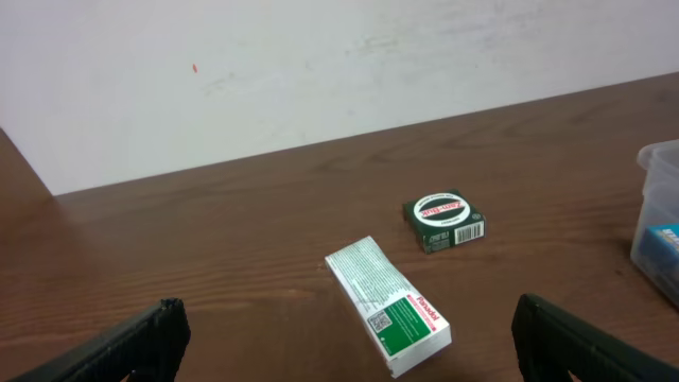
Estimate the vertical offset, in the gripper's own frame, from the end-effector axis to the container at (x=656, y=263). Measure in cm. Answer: It's 8.5 cm down in the gripper's frame.
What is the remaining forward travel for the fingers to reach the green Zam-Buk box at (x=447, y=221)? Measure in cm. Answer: The green Zam-Buk box at (x=447, y=221): 21.8 cm.
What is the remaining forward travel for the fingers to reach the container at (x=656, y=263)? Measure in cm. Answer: The container at (x=656, y=263): 13.1 cm.
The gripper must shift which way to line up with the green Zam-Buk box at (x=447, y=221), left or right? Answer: The green Zam-Buk box at (x=447, y=221)? right.
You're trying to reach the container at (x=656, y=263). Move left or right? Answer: I'm going with right.
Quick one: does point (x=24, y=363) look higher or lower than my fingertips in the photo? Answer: In the photo, point (x=24, y=363) appears lower than the fingertips.
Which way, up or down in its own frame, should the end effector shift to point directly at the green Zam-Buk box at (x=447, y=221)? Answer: Move the gripper down.
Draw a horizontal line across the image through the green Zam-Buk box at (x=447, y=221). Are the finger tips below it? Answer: Yes.
